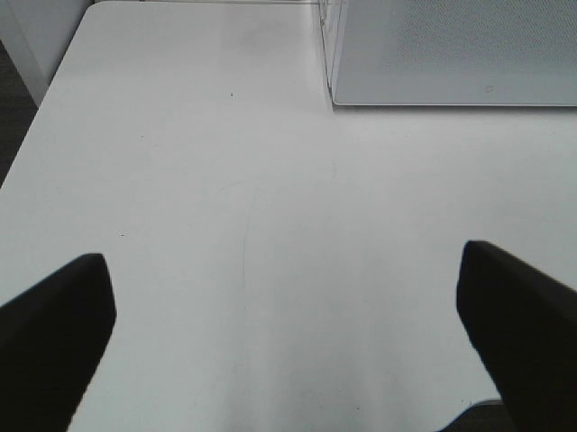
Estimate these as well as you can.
**Question:** how far should the hand go to the side and up or down to be in front of the microwave at x=395, y=51
[cm] A rough figure will do. Say it as you would aloud.
**Answer:** right twelve centimetres and up five centimetres

**Question:** How far forward along the gripper's pointing direction does the microwave at x=395, y=51 sit relative to the gripper's fingertips? [cm] A rough figure will do. Say it as you would aloud.
**Answer:** thirty-nine centimetres

